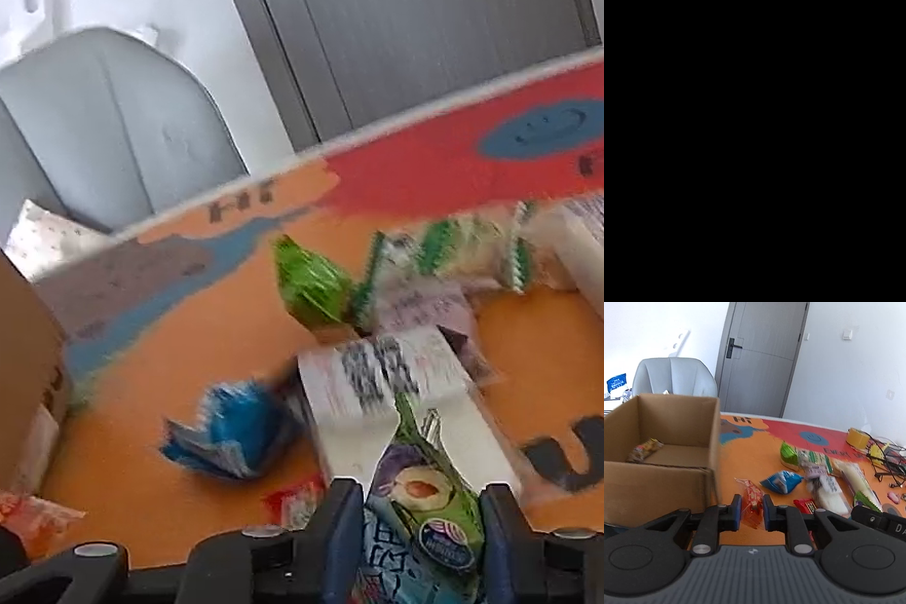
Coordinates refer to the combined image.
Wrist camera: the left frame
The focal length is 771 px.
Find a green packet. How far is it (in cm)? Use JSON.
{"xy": [311, 279], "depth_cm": 32.7}
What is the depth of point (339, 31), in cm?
188.7
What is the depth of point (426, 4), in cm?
189.1
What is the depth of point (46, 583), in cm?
8.1
